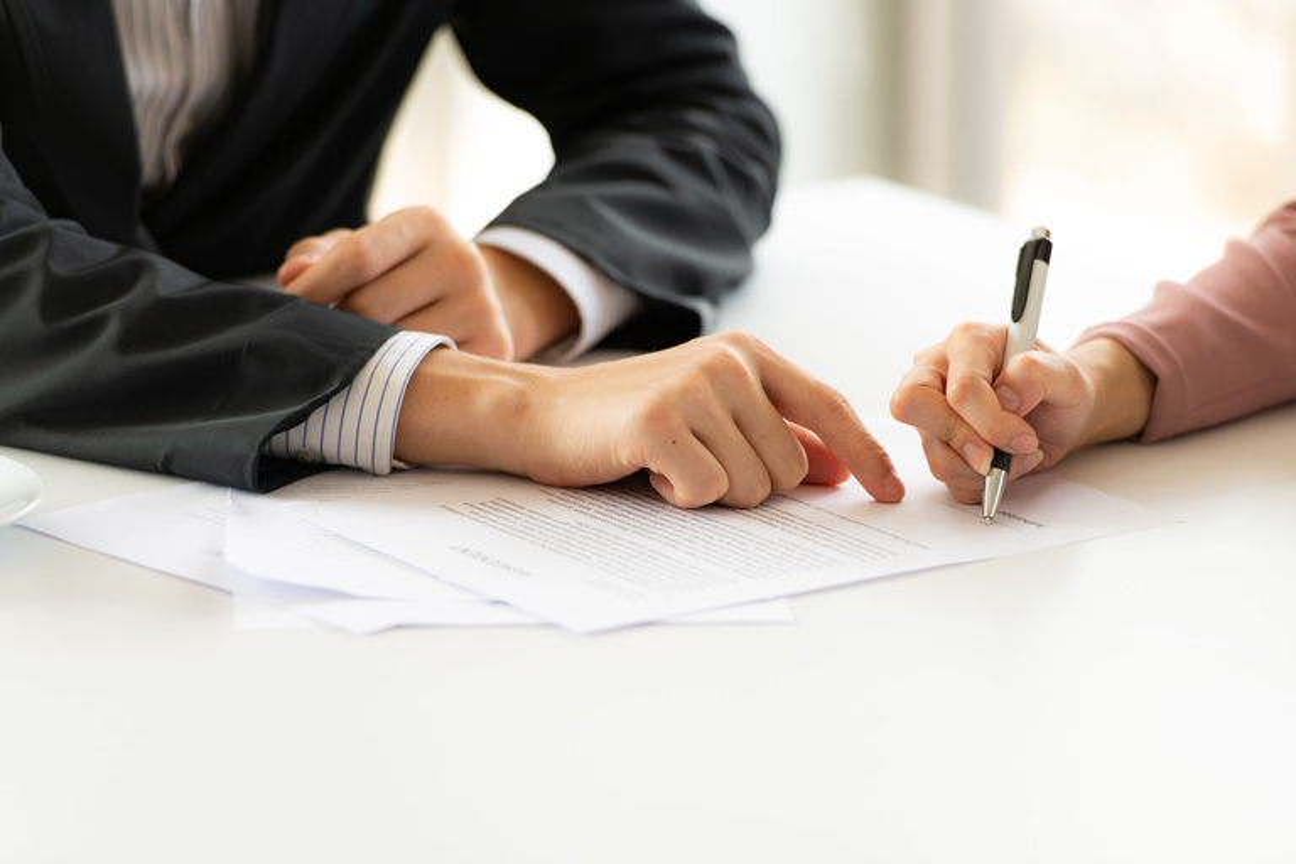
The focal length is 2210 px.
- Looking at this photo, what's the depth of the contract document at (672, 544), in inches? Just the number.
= 35.1
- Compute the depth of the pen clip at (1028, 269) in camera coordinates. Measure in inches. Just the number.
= 36.9
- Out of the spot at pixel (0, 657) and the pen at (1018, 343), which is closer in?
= spot at pixel (0, 657)
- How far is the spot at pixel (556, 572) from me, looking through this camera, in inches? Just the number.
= 33.6
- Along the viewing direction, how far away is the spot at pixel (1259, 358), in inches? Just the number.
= 41.8
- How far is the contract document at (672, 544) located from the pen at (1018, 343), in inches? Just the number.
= 7.4
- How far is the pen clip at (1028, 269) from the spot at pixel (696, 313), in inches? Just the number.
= 12.0
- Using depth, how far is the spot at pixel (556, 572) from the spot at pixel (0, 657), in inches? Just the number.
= 8.2
